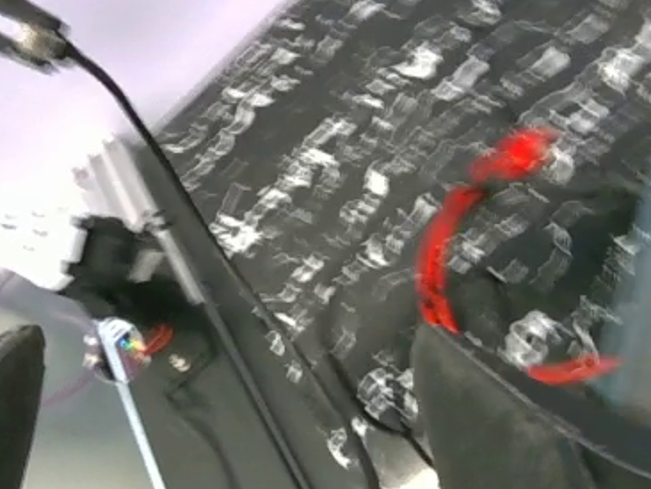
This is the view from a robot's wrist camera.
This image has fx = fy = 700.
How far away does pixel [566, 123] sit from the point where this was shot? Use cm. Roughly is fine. 62 centimeters.
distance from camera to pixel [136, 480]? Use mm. 670 millimeters.
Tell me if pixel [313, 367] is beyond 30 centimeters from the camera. Yes.
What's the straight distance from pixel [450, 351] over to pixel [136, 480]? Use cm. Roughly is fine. 62 centimeters.
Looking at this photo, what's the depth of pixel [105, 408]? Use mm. 732 millimeters.
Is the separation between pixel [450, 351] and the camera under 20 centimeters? Yes.
